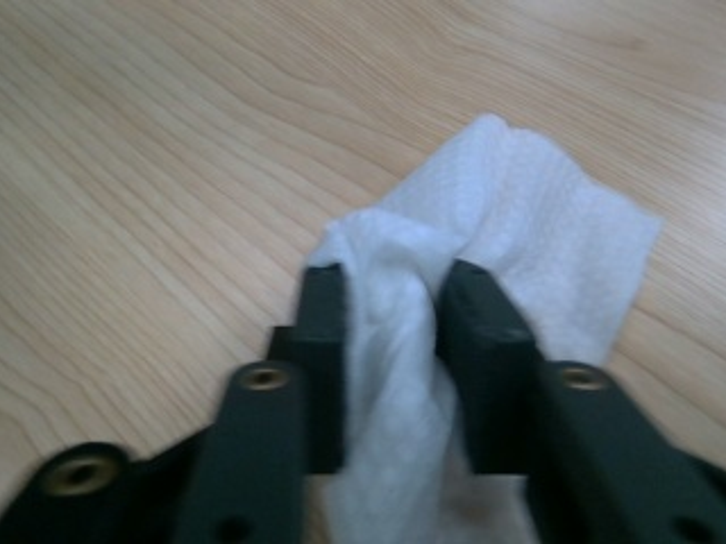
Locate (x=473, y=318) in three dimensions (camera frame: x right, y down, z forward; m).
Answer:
(0.017, 0.007, 0.078)

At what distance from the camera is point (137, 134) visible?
147 mm

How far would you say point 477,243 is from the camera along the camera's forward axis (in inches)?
4.13

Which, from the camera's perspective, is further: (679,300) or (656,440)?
(679,300)

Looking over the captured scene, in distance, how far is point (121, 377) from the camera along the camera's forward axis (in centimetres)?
10.8

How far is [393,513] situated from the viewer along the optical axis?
0.078m

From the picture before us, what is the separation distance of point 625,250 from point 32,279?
140mm

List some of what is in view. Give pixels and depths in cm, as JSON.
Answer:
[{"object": "white wipe", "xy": [541, 241], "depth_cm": 11.0}]

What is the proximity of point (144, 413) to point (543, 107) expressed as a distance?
142mm

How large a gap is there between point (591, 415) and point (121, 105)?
0.511 ft

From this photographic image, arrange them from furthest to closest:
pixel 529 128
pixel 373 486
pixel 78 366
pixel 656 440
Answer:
pixel 529 128
pixel 78 366
pixel 373 486
pixel 656 440

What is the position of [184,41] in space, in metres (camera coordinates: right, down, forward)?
(-0.063, -0.081, 0.171)

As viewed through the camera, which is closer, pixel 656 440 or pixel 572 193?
pixel 656 440

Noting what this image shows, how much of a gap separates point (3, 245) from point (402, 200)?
103 mm

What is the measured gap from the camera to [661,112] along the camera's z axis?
15.6 cm

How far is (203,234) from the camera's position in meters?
0.128

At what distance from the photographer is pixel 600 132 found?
0.495ft

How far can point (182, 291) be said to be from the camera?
11.9 cm
